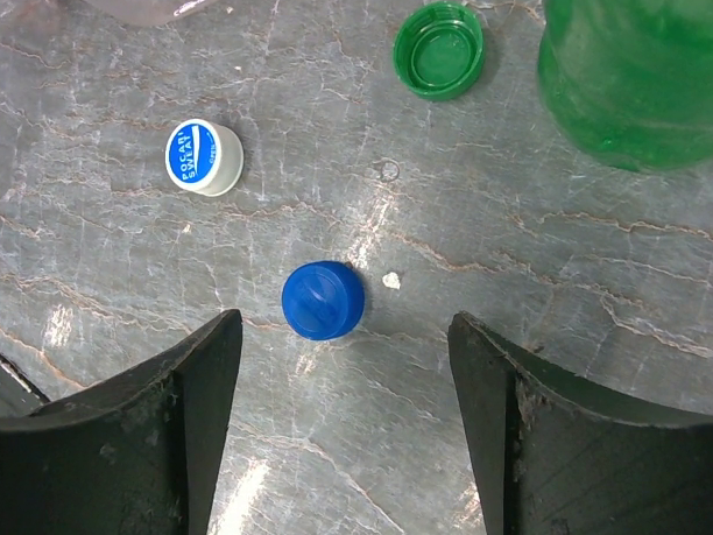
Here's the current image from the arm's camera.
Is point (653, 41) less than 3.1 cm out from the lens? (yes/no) no
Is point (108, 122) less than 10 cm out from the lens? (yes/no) no
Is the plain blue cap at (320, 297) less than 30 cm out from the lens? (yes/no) yes
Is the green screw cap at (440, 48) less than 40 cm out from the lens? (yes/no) yes
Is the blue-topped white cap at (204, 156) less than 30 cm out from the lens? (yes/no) yes
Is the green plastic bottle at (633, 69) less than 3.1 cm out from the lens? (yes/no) no
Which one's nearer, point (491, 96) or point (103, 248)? point (491, 96)
